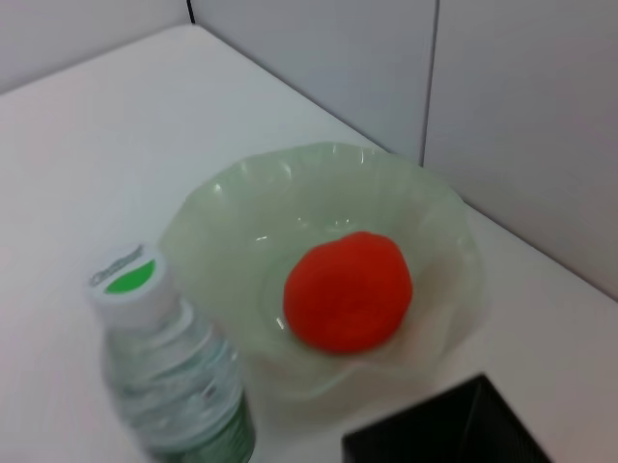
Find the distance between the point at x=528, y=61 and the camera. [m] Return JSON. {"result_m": 0.365}
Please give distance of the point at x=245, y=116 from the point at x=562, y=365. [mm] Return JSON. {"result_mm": 372}
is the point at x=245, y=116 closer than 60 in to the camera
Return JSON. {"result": true}
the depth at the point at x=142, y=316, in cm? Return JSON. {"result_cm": 22.0}
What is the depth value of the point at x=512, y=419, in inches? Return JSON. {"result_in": 9.6}
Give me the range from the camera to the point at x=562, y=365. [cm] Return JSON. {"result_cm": 38.0}
